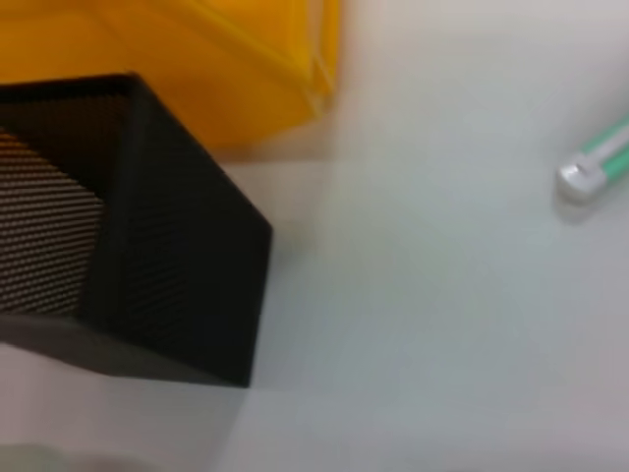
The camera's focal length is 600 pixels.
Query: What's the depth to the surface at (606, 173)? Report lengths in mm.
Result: 221
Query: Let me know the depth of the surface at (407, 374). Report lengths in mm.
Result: 228
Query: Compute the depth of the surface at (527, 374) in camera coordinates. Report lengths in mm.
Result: 216
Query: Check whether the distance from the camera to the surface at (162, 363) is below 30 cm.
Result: yes
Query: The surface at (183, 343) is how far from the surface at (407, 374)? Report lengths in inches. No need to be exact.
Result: 4
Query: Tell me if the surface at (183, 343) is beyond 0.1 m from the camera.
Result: yes
